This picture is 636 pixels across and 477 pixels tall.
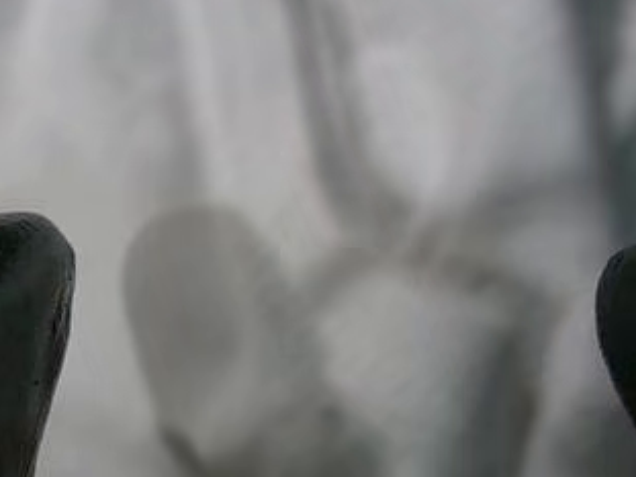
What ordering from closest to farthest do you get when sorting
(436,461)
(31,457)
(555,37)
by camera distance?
(31,457) < (436,461) < (555,37)

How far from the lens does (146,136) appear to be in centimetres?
13.8

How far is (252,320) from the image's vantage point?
0.401 ft

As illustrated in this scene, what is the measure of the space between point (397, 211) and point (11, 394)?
0.067 m

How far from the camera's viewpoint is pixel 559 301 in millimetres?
123

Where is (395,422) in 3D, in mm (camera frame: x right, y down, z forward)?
(10, 25, 113)

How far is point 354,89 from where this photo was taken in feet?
0.470

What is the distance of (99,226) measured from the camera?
136 millimetres

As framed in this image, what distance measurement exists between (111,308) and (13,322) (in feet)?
0.166

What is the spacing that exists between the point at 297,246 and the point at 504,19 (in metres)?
0.053

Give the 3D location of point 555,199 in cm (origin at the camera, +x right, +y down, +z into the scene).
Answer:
(3.5, -0.6, 12.6)

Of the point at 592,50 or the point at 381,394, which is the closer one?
the point at 381,394

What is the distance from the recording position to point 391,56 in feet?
0.475

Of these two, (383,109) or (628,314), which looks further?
(383,109)

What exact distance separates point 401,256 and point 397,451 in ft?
0.093

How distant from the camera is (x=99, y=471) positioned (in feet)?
0.411

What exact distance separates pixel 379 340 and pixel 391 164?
0.101 feet

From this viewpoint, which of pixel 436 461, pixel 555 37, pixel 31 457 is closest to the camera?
pixel 31 457

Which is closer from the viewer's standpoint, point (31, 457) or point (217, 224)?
point (31, 457)

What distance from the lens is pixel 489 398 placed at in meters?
0.118

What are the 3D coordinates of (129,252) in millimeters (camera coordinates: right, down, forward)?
(-30, 2, 132)

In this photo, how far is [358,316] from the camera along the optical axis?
0.120m
